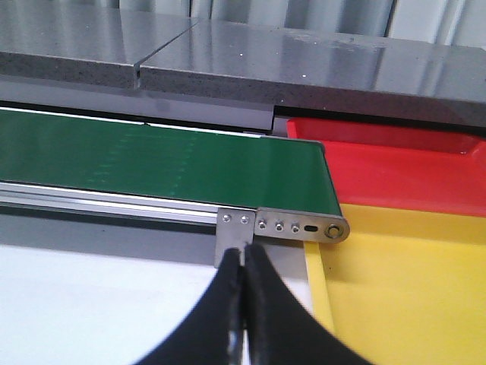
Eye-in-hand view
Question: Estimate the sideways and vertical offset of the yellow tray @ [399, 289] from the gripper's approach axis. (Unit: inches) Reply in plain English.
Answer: The alignment correction needed for the yellow tray @ [399, 289] in the end effector's frame is 5.6 inches to the right and 5.9 inches down.

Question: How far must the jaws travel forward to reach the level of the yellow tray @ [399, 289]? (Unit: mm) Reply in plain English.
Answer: Along the tool axis, the yellow tray @ [399, 289] sits beyond the tool tip by 190 millimeters.

